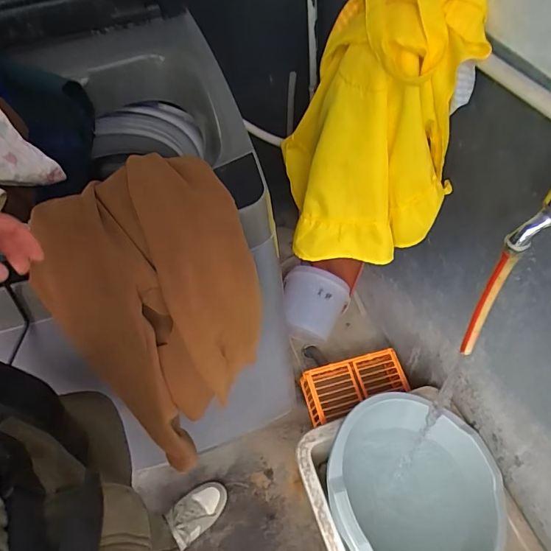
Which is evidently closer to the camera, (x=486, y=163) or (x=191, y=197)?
(x=191, y=197)

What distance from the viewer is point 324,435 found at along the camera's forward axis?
1011mm

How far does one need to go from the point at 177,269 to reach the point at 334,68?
41.0cm

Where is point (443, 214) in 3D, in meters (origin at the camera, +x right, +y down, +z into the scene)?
(0.309, -0.112, 0.797)

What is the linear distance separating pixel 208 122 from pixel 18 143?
0.288 metres

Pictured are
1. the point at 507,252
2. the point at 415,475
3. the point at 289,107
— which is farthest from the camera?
the point at 289,107

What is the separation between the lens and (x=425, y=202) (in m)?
0.713

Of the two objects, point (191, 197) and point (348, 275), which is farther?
point (348, 275)

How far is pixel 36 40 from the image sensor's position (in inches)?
27.60

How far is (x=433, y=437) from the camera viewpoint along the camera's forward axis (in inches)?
38.15

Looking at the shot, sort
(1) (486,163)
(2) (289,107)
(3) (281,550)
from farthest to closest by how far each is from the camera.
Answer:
(2) (289,107) > (3) (281,550) > (1) (486,163)

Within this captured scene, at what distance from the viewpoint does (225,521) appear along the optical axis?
109.4 cm

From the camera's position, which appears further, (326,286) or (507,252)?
(326,286)

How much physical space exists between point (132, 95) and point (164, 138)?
0.316ft

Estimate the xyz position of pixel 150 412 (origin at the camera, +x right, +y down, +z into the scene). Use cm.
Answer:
(-16.9, 18.5, 58.5)

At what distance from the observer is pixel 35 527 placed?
28.8cm

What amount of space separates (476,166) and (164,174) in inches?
19.29

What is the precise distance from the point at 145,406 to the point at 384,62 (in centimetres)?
56.8

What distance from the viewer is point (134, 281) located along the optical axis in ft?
1.516

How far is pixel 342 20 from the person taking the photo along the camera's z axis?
2.120 feet

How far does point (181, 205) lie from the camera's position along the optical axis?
1.567ft

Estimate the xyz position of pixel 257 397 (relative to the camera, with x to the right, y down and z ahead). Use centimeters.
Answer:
(-4.3, 28.8, 102.6)

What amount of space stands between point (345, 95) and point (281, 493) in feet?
3.177
